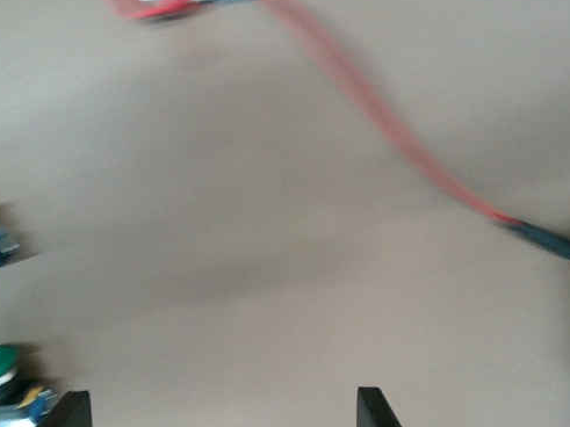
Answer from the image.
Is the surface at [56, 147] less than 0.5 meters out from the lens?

Yes.

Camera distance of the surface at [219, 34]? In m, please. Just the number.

0.238

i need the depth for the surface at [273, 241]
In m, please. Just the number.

0.284

